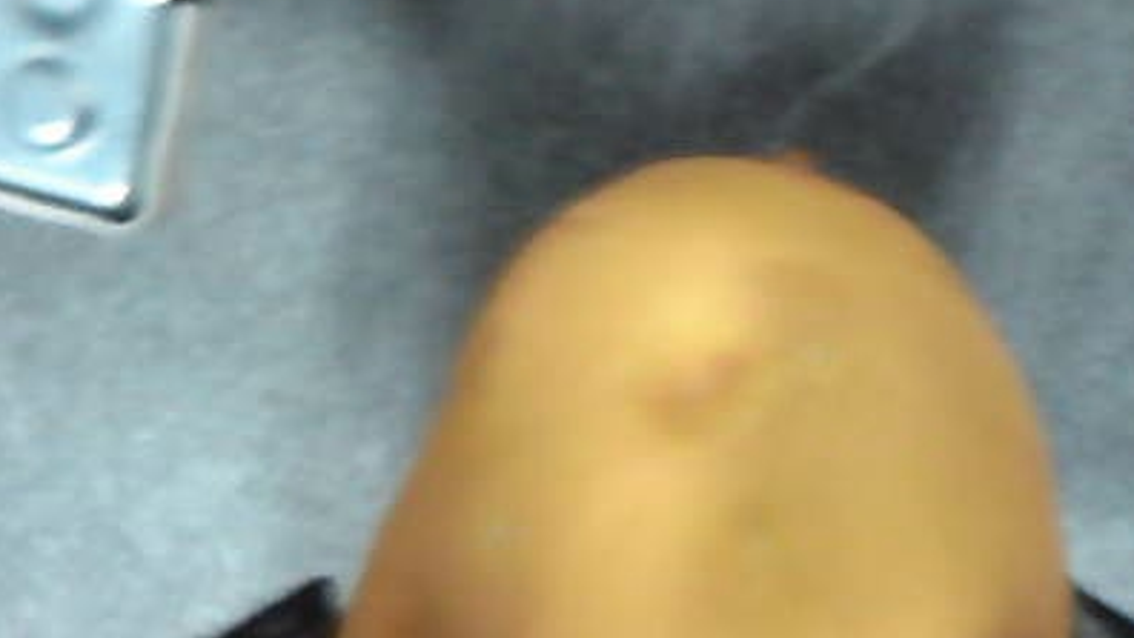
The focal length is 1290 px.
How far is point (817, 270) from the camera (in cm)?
10.6
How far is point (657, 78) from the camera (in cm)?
14.4
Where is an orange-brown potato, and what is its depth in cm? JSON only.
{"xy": [714, 570], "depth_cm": 9.7}
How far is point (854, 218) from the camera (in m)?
0.112
